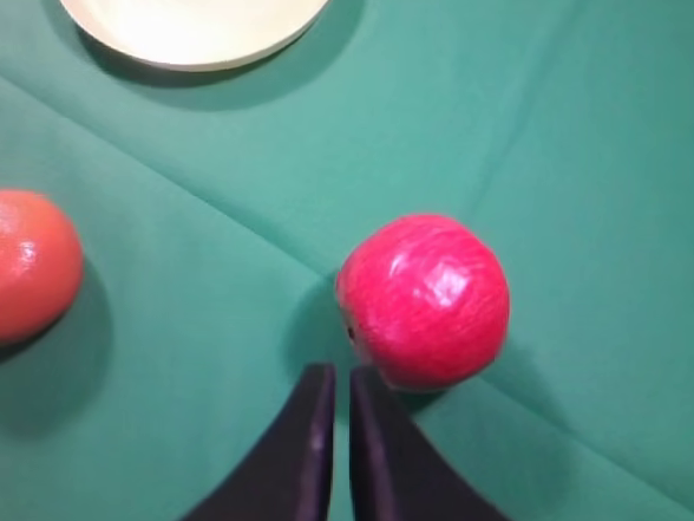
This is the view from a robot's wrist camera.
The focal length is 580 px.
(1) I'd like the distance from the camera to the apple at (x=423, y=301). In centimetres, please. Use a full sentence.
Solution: In this image, the depth of the apple at (x=423, y=301) is roughly 22.6 cm.
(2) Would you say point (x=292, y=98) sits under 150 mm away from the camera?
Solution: nope
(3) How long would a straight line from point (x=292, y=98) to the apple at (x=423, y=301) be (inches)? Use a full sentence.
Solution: Point (x=292, y=98) and the apple at (x=423, y=301) are 6.4 in apart.
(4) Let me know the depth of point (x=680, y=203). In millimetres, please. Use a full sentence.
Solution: Point (x=680, y=203) appears at a camera distance of 316 mm.
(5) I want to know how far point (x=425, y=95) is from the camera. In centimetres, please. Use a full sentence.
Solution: Along the camera's viewing axis, point (x=425, y=95) is 33.2 cm out.
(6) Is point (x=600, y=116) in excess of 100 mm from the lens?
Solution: yep
